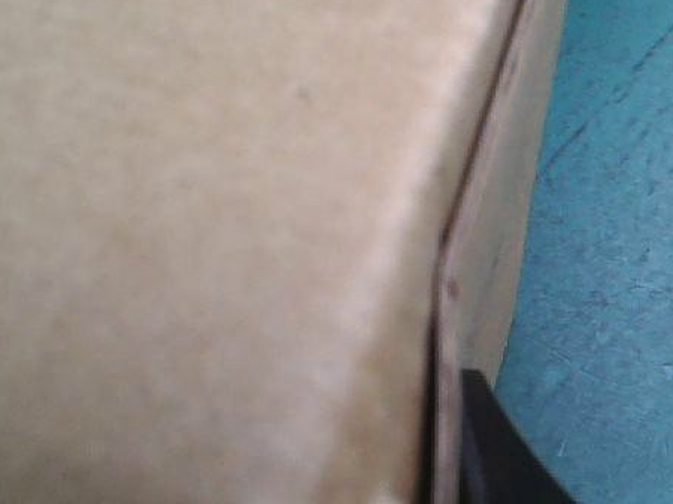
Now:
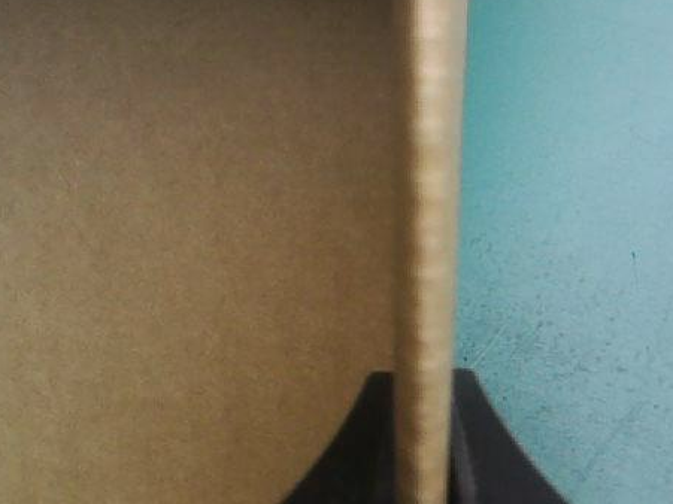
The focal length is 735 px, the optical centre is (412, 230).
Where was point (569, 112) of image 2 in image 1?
out of view
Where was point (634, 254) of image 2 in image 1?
out of view
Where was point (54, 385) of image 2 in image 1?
out of view
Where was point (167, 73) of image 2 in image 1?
out of view
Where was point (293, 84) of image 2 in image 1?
out of view
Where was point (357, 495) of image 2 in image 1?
on the gripper
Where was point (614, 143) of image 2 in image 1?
out of view
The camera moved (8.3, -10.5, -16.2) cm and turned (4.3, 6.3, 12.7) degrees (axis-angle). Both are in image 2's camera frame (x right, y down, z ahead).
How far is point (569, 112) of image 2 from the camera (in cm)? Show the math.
Same point in image 1: out of view, so can't triangulate
Depth ≈ 48.5 cm
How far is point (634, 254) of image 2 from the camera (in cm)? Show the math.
Same point in image 1: out of view, so can't triangulate
Depth ≈ 44.0 cm
